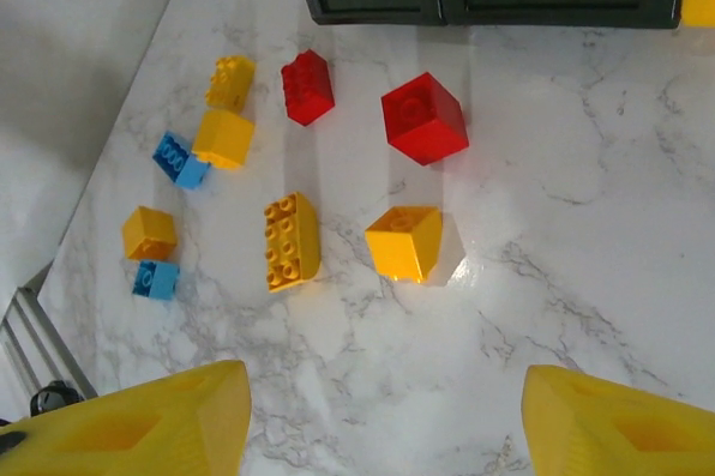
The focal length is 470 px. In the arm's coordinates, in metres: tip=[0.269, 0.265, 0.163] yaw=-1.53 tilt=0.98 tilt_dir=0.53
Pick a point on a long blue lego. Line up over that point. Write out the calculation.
Long blue lego: pixel (174, 156)
Where the gripper would land: (583, 393)
Error right in the picture: about -0.320 m
Error up in the picture: about 0.201 m
Picture right, in the arm's axes = (cos(yaw), sin(yaw)) = (cos(-1.53), sin(-1.53)) = (0.041, -0.999)
Picture up, in the arm's axes = (-sin(yaw), cos(yaw)) = (0.999, 0.041)
Move = error right * picture right + error up * picture up = -0.320 * (0.041, -0.999) + 0.201 * (0.999, 0.041) = (0.188, 0.328) m
New position = tip + move = (0.269, 0.265) + (0.188, 0.328) = (0.457, 0.593) m
Distance to move = sqrt(0.188^2 + 0.328^2) = 0.378 m
Lined up to begin with (within 0.02 m)? 0.378 >= 0.02, so no
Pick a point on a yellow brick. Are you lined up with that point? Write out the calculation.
Yellow brick: pixel (403, 238)
Where the gripper would land: (583, 393)
Error right in the picture: about -0.071 m
Error up in the picture: about 0.076 m
Picture right, in the arm's axes = (cos(yaw), sin(yaw)) = (cos(-1.53), sin(-1.53)) = (0.041, -0.999)
Picture up, in the arm's axes = (-sin(yaw), cos(yaw)) = (0.999, 0.041)
Move = error right * picture right + error up * picture up = -0.071 * (0.041, -0.999) + 0.076 * (0.999, 0.041) = (0.073, 0.074) m
New position = tip + move = (0.269, 0.265) + (0.073, 0.074) = (0.342, 0.339) m
Distance to move = sqrt(0.073^2 + 0.074^2) = 0.104 m
Lined up (within 0.02 m)? 0.104 >= 0.02, so no
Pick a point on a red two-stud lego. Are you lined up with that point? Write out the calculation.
Red two-stud lego: pixel (307, 88)
Where the gripper would land: (583, 393)
Error right in the picture: about -0.154 m
Error up in the picture: about 0.206 m
Picture right, in the arm's axes = (cos(yaw), sin(yaw)) = (cos(-1.53), sin(-1.53)) = (0.041, -0.999)
Picture up, in the arm's axes = (-sin(yaw), cos(yaw)) = (0.999, 0.041)
Move = error right * picture right + error up * picture up = -0.154 * (0.041, -0.999) + 0.206 * (0.999, 0.041) = (0.199, 0.162) m
New position = tip + move = (0.269, 0.265) + (0.199, 0.162) = (0.468, 0.427) m
Distance to move = sqrt(0.199^2 + 0.162^2) = 0.257 m
Lined up (within 0.02 m)? 0.257 >= 0.02, so no
